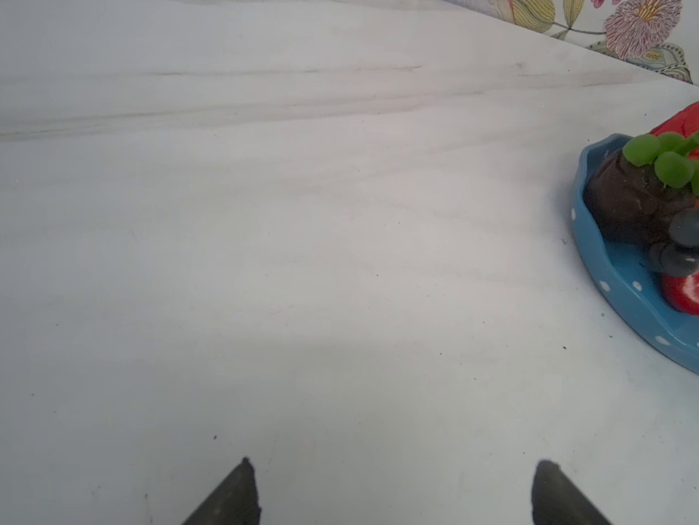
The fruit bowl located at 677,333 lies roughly 222 mm from the fingertips.
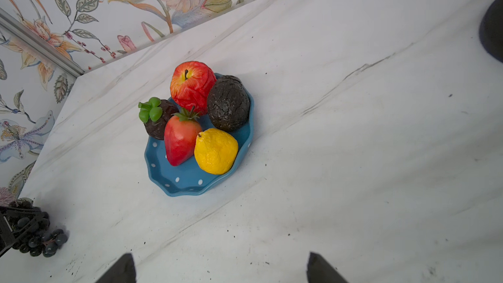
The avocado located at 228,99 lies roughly 208 mm from the fingertips.
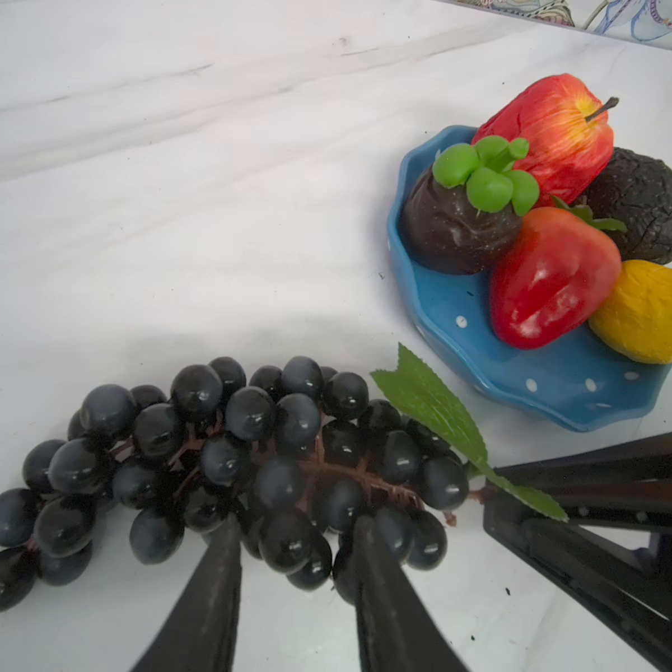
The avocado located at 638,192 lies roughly 259 mm from the fingertips.
